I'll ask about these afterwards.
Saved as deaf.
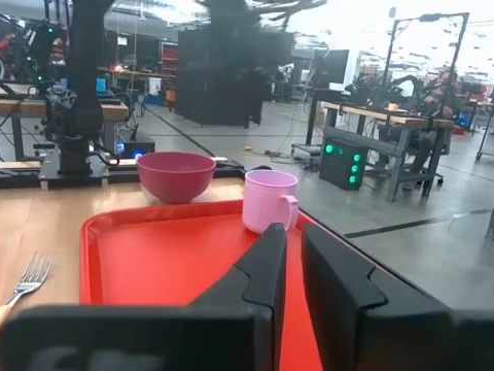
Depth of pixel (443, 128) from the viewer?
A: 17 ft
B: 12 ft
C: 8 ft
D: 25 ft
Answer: B
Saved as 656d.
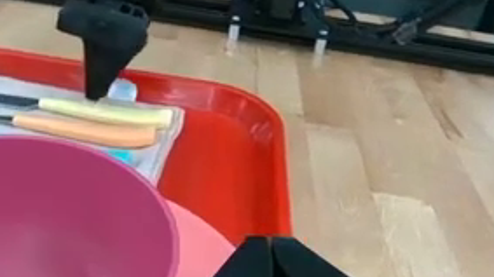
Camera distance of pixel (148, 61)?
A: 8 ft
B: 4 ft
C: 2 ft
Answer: C
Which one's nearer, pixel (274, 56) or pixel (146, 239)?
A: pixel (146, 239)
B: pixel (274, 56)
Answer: A
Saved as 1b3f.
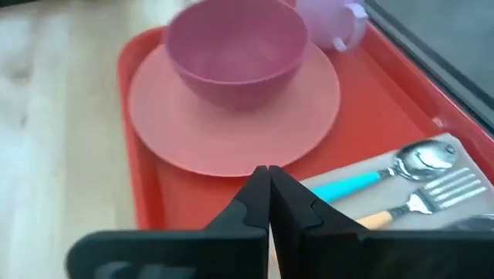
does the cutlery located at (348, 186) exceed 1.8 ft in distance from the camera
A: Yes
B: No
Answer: B
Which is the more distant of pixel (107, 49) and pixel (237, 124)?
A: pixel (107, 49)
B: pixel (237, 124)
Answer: A
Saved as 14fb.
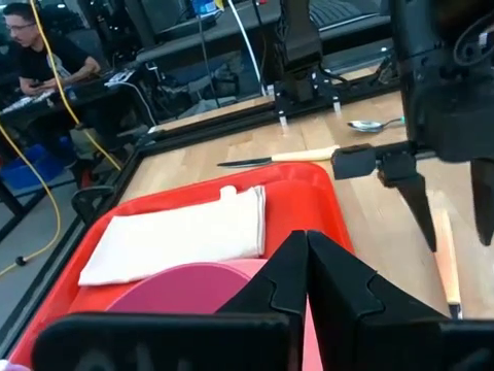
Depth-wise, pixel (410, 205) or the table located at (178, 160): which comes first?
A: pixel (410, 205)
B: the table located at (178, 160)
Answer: A
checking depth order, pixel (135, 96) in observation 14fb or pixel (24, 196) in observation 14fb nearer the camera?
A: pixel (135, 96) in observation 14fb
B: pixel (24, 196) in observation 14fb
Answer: A
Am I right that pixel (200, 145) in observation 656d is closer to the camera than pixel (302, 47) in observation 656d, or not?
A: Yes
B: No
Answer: A
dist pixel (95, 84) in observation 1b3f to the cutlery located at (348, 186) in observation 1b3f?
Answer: 1 ft.
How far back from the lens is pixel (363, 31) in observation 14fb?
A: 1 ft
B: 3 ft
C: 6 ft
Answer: B
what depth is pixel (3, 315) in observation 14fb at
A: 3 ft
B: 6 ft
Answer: B
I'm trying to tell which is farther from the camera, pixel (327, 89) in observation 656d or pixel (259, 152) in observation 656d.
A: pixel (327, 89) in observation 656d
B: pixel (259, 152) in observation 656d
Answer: A
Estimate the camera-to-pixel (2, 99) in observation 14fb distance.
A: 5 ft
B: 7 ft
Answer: B
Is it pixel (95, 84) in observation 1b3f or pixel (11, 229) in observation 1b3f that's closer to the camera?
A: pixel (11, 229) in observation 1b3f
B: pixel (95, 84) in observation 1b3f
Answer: A
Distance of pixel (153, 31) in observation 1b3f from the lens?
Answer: 1 ft.
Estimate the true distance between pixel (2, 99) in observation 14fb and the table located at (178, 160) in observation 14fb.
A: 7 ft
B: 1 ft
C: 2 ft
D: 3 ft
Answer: A
